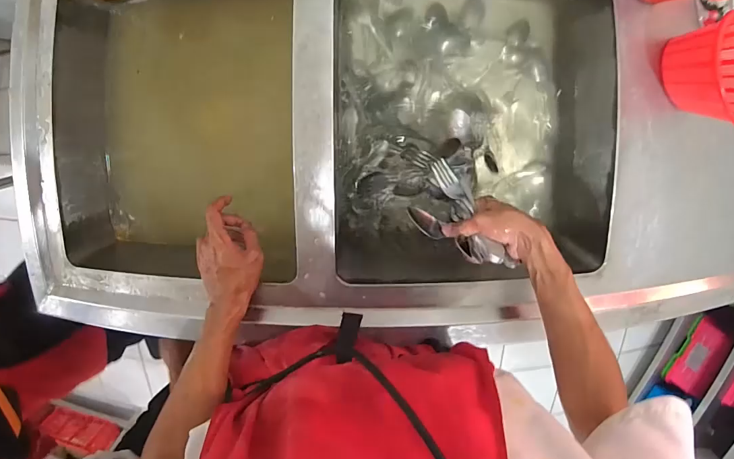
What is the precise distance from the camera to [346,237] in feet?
2.184

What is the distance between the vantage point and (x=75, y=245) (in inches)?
22.12

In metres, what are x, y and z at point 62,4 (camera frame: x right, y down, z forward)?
(-0.482, -0.336, 0.443)

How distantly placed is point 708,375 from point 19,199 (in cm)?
222.4

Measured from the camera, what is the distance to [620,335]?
1.536 metres

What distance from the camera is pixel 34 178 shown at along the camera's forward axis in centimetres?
49.5

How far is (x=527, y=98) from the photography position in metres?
0.665

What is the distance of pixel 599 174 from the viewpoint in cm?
55.4

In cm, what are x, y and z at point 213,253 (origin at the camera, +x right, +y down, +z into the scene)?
(-19.3, 3.3, 49.8)

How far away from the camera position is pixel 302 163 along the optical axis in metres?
0.507

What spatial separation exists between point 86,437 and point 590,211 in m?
1.874

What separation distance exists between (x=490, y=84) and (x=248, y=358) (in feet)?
1.929

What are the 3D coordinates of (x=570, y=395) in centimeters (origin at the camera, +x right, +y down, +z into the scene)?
(22.8, 19.4, 40.2)

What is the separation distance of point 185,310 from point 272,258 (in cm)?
18.4

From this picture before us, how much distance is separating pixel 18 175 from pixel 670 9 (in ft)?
3.494

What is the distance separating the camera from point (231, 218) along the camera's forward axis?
1.819 feet

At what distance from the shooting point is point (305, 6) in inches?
17.79
